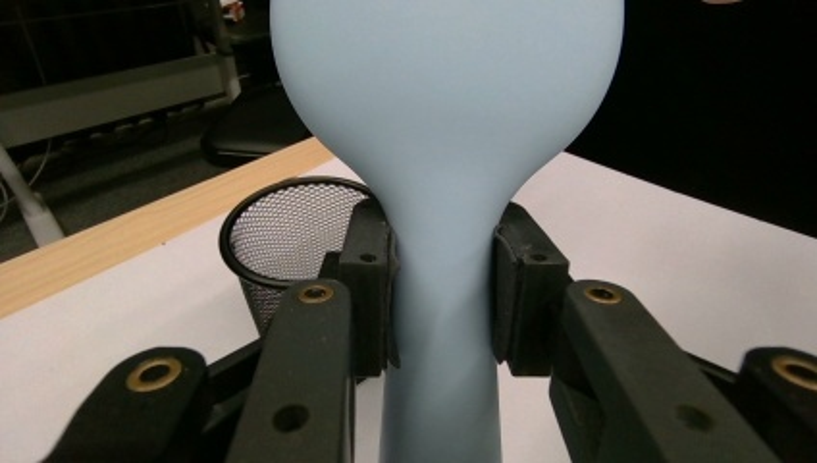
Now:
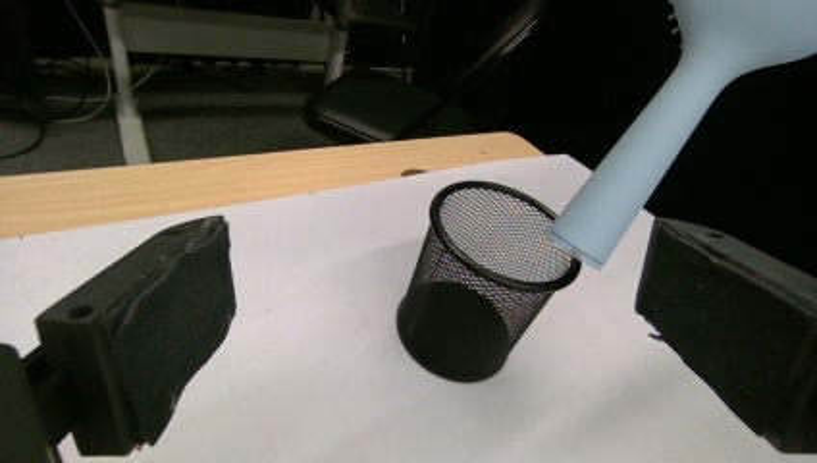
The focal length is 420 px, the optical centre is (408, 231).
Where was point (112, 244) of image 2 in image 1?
out of view
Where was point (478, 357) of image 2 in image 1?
hidden
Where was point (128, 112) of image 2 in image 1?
[33, 210]
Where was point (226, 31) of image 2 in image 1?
[107, 95]
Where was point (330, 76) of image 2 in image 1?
[233, 105]
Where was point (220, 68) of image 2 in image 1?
[123, 132]
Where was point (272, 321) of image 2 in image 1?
hidden
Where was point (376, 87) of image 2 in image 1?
[271, 102]
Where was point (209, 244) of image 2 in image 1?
on the gripper
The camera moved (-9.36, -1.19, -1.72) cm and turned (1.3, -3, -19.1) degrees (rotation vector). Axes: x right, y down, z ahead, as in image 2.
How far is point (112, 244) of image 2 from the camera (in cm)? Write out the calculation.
Same point in image 1: out of view, so can't triangulate
Depth ≈ 28.0 cm
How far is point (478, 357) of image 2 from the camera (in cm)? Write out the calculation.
Same point in image 1: hidden, so can't triangulate
Depth ≈ 25.4 cm
